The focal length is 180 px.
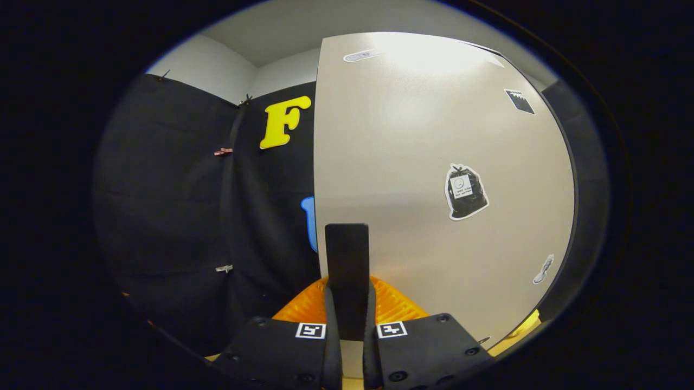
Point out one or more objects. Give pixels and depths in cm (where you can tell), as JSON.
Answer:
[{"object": "handle", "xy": [347, 266], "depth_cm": 11.6}, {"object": "cabinet door", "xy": [434, 162], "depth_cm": 15.1}, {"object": "black cloth wall", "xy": [179, 216]}]

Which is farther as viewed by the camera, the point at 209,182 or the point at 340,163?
the point at 209,182

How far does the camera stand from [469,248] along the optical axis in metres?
0.14

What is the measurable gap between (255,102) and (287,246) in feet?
3.01

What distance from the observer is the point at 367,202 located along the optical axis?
16.6 centimetres

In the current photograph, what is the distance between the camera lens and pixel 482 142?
0.14 meters

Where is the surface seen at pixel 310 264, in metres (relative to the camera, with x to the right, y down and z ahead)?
(-0.170, 0.331, 0.720)

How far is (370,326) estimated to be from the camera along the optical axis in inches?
2.68

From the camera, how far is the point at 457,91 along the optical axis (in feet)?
0.46

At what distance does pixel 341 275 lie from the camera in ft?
0.38

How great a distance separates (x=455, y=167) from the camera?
0.14 m

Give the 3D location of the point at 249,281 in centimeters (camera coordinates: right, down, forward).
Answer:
(-49.2, 46.6, 66.9)

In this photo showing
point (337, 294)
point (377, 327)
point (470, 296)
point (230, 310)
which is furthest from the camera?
point (230, 310)

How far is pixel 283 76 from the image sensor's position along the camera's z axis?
801mm

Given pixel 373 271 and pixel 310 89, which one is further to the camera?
pixel 310 89

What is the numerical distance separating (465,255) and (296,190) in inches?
26.87

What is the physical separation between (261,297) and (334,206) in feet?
2.84

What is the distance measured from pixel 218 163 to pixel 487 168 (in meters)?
0.97
